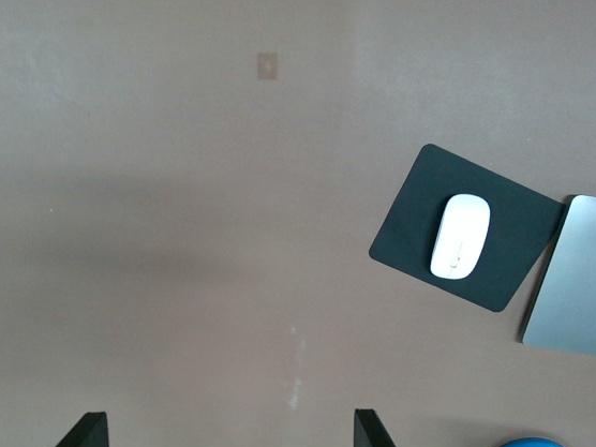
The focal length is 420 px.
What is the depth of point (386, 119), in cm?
50.9
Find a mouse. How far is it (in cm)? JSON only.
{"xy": [459, 235], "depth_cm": 52.2}
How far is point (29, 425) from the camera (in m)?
0.680
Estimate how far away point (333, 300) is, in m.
0.583
